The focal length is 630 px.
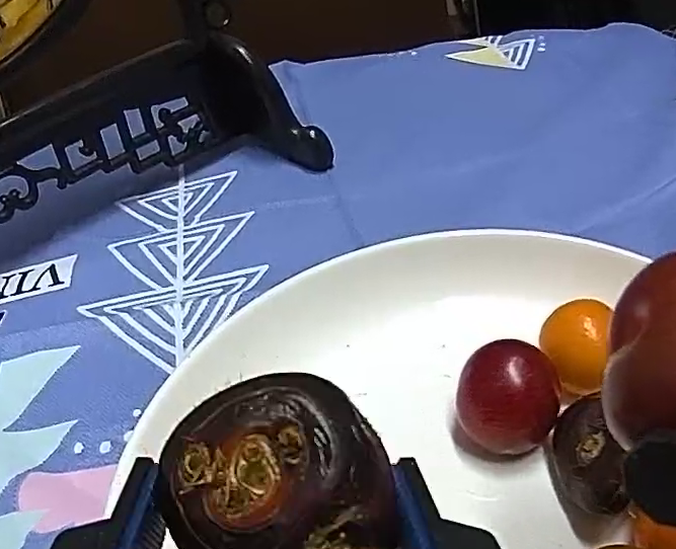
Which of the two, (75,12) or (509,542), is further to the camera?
(75,12)

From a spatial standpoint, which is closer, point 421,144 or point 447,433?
point 447,433

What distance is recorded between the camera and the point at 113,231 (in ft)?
1.262

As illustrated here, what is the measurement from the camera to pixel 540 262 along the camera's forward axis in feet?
0.852

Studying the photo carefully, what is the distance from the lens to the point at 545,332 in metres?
0.222

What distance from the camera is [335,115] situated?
475mm

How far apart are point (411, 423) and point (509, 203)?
6.80 inches

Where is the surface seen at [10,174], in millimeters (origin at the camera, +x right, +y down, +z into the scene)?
(-199, -65, 342)

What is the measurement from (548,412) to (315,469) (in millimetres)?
126

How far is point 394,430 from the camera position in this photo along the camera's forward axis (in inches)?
8.90

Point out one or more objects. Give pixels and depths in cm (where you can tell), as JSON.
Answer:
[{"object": "small red fruit", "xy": [507, 394], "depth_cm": 19.7}, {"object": "dark brown water chestnut", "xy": [276, 487]}, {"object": "blue tablecloth", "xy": [485, 132], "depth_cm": 42.3}, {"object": "white plate", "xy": [383, 285], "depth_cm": 26.3}]

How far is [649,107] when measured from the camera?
41.9 cm

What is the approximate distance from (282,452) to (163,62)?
0.351 m

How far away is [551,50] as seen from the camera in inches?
21.15

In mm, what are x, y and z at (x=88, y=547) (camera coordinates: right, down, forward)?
(-38, 42, 84)

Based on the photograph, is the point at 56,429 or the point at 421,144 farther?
the point at 421,144

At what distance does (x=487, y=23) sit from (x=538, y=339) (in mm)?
946

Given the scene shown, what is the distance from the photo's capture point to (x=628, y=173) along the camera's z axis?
0.356 meters
